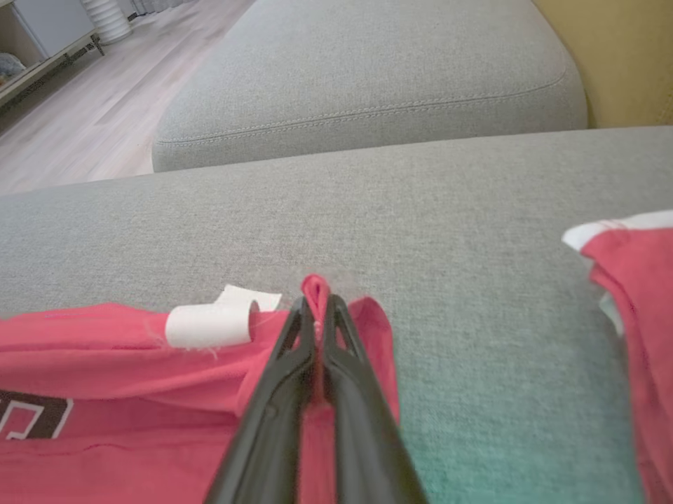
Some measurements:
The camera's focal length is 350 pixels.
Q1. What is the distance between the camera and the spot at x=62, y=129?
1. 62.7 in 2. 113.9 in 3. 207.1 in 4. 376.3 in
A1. 1.

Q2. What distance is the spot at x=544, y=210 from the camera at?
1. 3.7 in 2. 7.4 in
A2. 2.

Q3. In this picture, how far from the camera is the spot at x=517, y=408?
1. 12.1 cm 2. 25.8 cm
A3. 1.

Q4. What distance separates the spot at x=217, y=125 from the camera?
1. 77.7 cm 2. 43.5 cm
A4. 2.

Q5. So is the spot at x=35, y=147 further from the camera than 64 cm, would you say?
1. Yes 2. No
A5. 1.

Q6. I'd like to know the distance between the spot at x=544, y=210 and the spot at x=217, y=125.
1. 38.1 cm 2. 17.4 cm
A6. 1.

